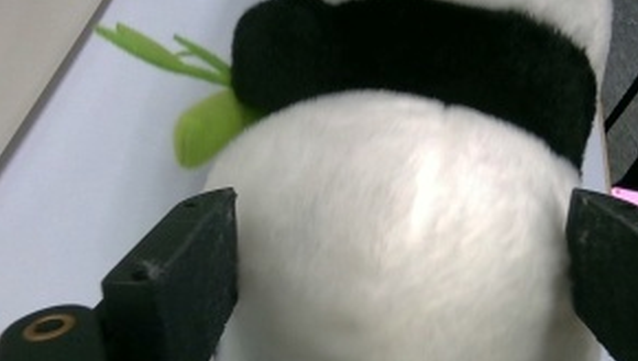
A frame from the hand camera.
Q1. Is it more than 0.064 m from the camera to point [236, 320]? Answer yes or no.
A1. Yes.

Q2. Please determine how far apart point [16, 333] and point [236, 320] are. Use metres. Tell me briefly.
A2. About 0.050 m apart.

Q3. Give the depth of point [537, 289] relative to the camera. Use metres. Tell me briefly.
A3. About 0.093 m from the camera.

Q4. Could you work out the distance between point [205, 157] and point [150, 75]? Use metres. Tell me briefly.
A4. Somewhere around 0.063 m.

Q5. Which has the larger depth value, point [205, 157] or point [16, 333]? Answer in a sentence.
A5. Point [205, 157] is further.

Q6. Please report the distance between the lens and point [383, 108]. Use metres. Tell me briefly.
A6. Estimated at 0.121 m.

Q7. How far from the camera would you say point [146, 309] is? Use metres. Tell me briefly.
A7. 0.067 m from the camera.

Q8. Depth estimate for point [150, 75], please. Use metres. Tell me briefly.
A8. Somewhere near 0.263 m.

